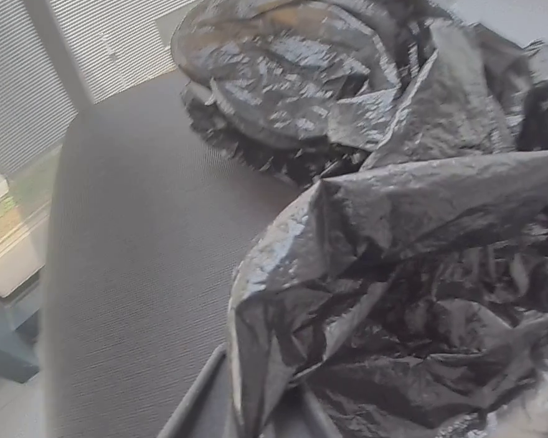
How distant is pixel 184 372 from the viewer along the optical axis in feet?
0.414

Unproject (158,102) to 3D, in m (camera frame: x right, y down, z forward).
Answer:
(-0.102, -0.103, 0.262)

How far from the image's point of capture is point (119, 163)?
0.217 m

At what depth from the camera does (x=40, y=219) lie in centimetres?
56.0

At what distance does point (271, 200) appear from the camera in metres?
0.175

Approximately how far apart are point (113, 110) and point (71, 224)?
0.136m

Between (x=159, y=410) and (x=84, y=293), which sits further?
(x=84, y=293)

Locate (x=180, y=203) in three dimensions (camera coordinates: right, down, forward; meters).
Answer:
(-0.054, -0.008, 0.184)

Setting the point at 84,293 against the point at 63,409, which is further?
the point at 84,293

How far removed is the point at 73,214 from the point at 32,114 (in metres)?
0.559

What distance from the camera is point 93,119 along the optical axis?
0.885ft

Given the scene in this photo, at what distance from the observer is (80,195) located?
0.671 feet

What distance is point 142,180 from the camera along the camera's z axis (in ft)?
0.661

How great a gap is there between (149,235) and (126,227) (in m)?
0.019

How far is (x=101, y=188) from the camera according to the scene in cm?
20.3

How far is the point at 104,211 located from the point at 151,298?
0.077 meters

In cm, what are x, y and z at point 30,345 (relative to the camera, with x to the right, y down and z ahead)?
(-50.5, 28.8, 55.6)

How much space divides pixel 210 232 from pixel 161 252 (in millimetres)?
28

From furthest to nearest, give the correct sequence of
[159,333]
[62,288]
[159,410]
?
[62,288], [159,333], [159,410]

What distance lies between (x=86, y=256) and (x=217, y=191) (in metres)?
0.087

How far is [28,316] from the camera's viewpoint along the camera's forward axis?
21.80 inches

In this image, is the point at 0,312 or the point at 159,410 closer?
the point at 159,410

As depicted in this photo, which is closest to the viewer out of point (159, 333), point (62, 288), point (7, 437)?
point (159, 333)
